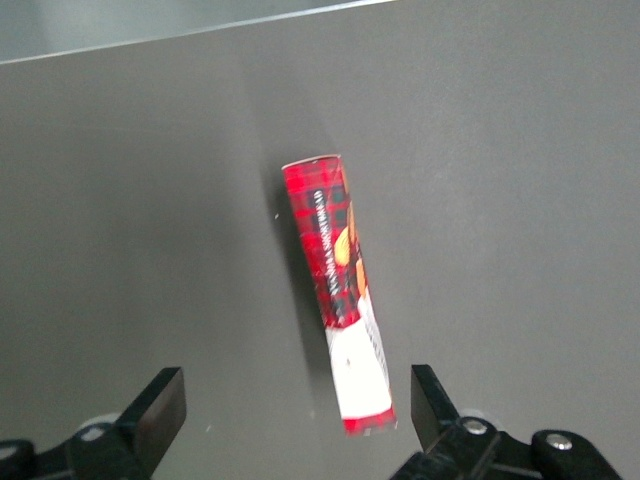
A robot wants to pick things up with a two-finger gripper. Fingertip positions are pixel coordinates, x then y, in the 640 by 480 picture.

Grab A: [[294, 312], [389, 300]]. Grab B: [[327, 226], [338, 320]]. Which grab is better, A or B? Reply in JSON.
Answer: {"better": "A", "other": "too_narrow"}

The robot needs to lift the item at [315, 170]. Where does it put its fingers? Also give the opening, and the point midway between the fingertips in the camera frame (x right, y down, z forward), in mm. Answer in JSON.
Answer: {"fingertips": [[306, 303], [370, 290]], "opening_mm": 51, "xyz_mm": [12, 40, 303]}

